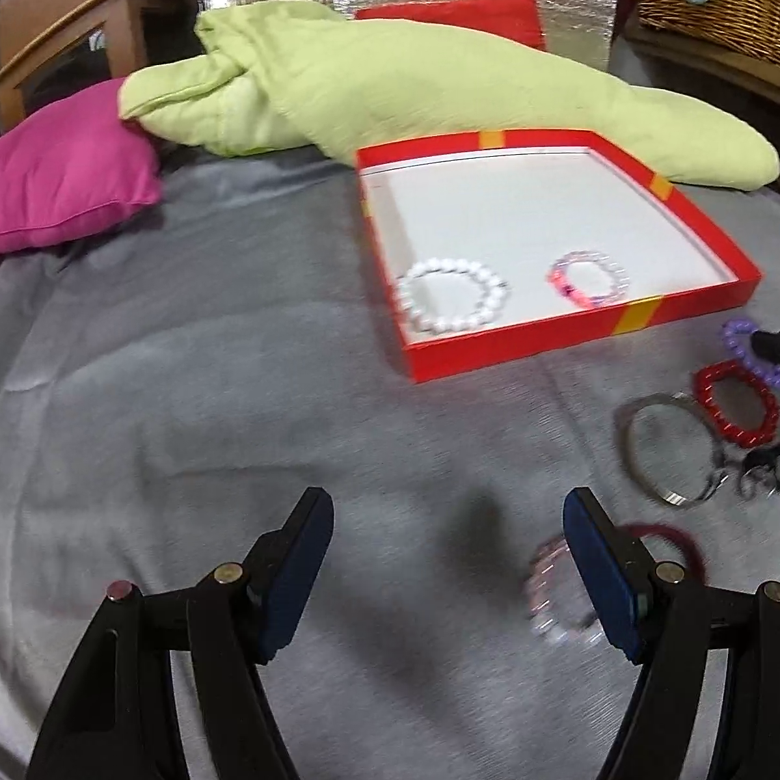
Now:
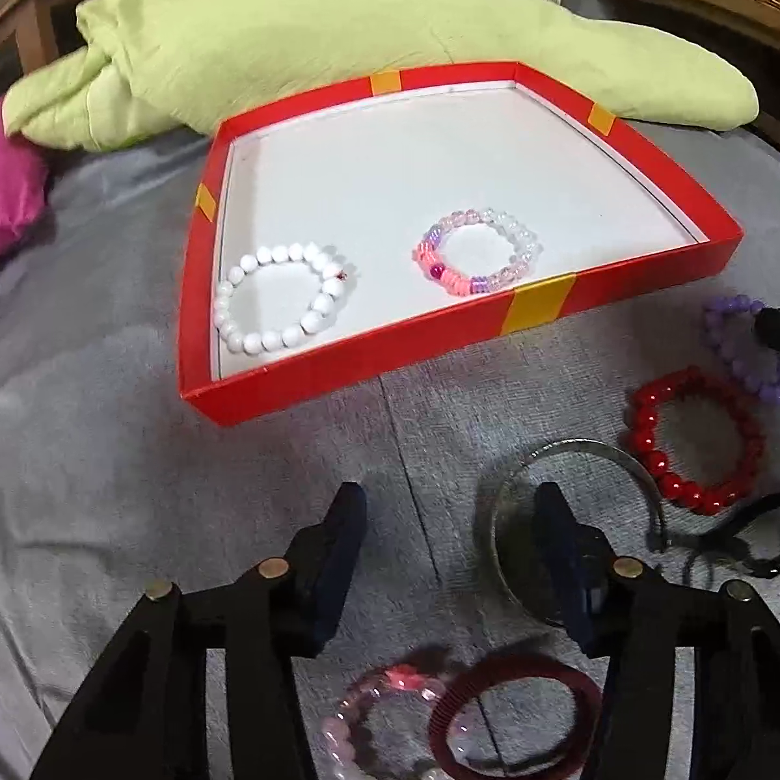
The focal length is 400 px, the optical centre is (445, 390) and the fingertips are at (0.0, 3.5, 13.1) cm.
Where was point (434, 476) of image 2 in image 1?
[587, 412]
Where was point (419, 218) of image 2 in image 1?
[542, 253]
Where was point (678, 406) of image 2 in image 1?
[723, 384]
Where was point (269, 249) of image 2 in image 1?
[438, 260]
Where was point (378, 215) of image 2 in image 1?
[513, 246]
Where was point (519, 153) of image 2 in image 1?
[604, 210]
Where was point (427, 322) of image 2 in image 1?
[569, 320]
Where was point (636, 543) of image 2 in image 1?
[705, 462]
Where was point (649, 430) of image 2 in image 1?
[706, 396]
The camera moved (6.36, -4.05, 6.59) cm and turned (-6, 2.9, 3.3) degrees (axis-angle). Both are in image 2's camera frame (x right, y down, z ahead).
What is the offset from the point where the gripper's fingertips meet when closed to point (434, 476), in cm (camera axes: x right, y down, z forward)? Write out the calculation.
Match in image 1: (587, 412)
Lens distortion: small
Corrected for the turn = (587, 412) rotated by (6, -2.9, -3.3) degrees = (564, 363)
Disparity in x = 564 - 434 = 130 px
Pixels from centre = 564 - 445 = 119 px
Depth = (focal length · move right - pixels from centre · move ahead) / disparity = (400 · 6.36 - 119 · 6.59) / 130 = (2544 - 784.21) / 130 = 1759.79 / 130 = 13.5 cm
Right of the camera = (x - centre x) · depth / focal length = (434 - 445) · 13.5 / 400 = -0.4 cm
Down from the camera = (y - centre y) · depth / focal length = (476 - 390) · 13.5 / 400 = 2.9 cm
From the fingertips = (right, down, depth) - fingertips = (-0.4, 2.9, 13.5) - (0.0, 3.5, 13.1) = (-0.4, -0.6, 0.4) cm
Between the fingers? maybe
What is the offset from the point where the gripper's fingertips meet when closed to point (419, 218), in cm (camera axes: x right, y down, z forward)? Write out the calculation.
Match in image 1: (542, 253)
Lens distortion: too large to triangulate
Depth ≈ 18.7 cm
Right of the camera ≈ -1.3 cm
Down from the camera ≈ -8.6 cm
From the fingertips = (right, down, depth) - fingertips = (-1.3, -8.6, 18.7) - (0.0, 3.5, 13.1) = (-1.3, -12.1, 5.6) cm
Between the fingers? no
